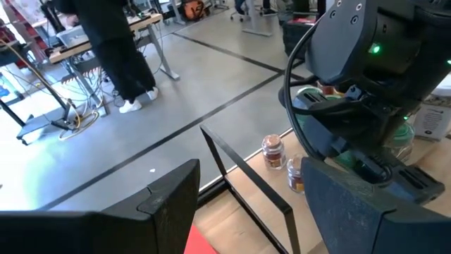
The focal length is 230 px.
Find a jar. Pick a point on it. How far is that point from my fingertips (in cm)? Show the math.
Where the fingertips would meet: pixel (248, 168), depth: about 11.0 cm
Jar: pixel (273, 147), depth: about 39.9 cm
Forward = object depth - fingertip depth = 39.9 - 11.0 = 28.9 cm
Right of the fingertips: about 7.0 cm
Down from the fingertips: about 1.4 cm
Total distance = sqrt(forward^2 + right^2 + down^2) = sqrt(28.9^2 + 7.0^2 + 1.4^2) = 29.8 cm
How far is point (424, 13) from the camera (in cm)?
16.9
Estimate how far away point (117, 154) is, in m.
2.11
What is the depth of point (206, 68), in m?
3.15
